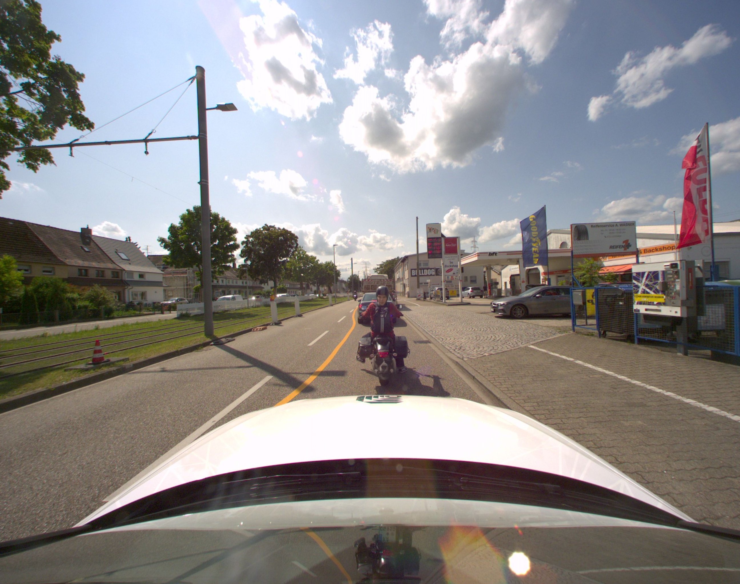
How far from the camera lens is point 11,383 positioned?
526cm

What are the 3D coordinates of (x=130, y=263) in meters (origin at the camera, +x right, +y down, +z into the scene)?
(-34.66, -3.82, 39.26)

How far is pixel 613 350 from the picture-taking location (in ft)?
18.7

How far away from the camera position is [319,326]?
12572 mm

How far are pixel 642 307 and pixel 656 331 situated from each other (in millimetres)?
1922

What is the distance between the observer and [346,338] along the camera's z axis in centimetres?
910

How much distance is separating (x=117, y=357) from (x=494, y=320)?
1238cm

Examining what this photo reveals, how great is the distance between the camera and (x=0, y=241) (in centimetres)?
2629

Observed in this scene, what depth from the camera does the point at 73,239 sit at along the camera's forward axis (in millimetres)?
33929

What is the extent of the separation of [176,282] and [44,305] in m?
26.2

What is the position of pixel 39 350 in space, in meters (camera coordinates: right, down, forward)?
(-11.35, 2.01, 9.37)

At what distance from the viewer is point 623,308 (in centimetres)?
661

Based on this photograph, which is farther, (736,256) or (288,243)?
(288,243)

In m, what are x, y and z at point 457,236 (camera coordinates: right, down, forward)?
(7.59, -4.88, 25.53)

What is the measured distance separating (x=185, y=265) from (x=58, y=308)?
8.58m

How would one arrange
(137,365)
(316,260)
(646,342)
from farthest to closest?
(316,260), (646,342), (137,365)

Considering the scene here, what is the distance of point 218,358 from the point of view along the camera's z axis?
6.99 m

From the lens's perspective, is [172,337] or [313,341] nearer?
[313,341]

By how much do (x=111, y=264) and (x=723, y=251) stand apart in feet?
203

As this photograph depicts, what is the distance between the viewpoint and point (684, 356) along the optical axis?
198 inches

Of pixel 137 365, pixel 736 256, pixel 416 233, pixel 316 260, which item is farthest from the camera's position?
pixel 316 260

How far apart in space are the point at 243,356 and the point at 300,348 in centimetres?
141

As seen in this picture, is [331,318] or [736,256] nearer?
[331,318]
